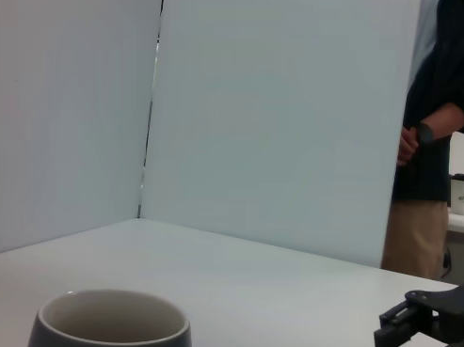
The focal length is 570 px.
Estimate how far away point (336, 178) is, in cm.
86.4
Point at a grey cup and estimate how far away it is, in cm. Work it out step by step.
Location: (147, 342)
Edges: (31, 335), (189, 335)
Size in pixels = 189 - 31 = 158 px
Actual size ≈ 7.7 cm
Depth = focal length · actual size / size in pixels = 570 · 7.7 / 158 = 27.8 cm
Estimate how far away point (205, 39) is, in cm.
93.5
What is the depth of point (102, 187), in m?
0.86
